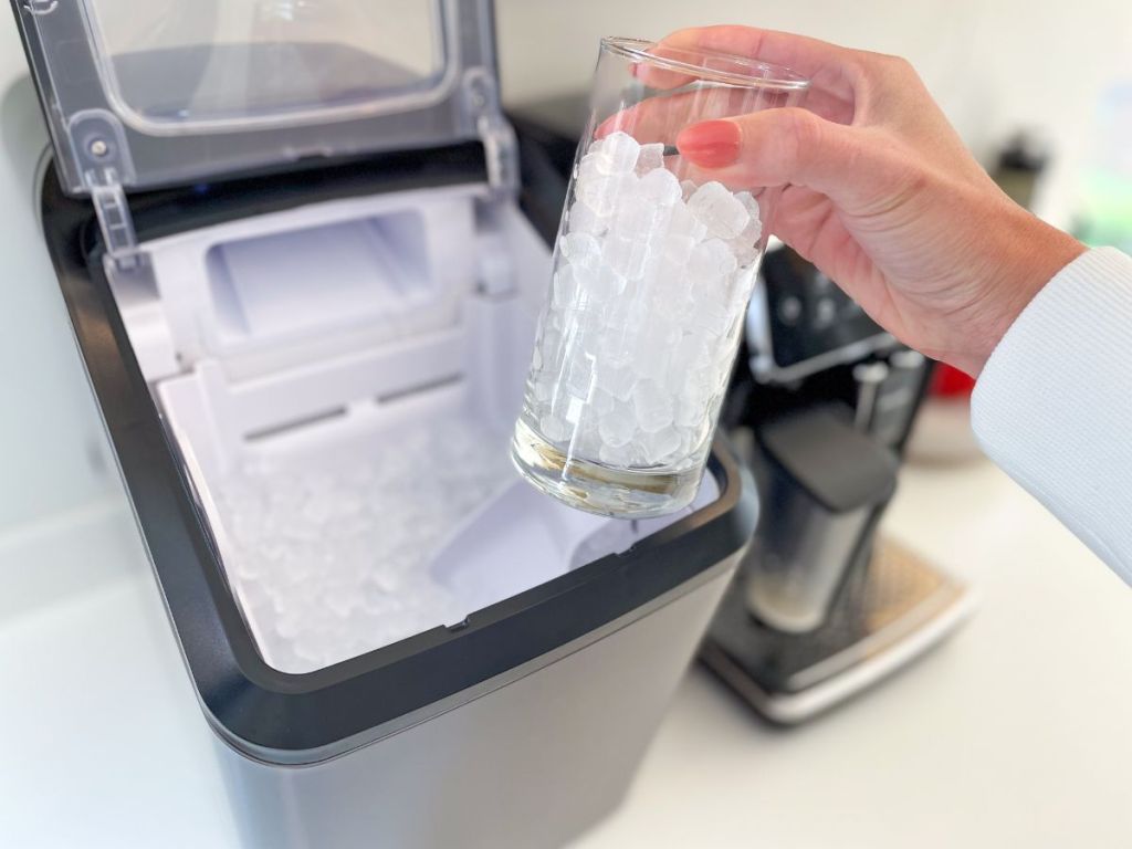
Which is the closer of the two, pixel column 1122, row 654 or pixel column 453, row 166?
pixel column 453, row 166
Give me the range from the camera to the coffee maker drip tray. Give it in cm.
roughly 81 centimeters
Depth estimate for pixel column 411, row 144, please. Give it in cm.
roughly 70 centimeters
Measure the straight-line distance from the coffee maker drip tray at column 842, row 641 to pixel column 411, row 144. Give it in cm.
roughly 42 centimeters
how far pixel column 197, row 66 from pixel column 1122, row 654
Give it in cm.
roughly 70 centimeters
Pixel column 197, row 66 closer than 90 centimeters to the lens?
yes
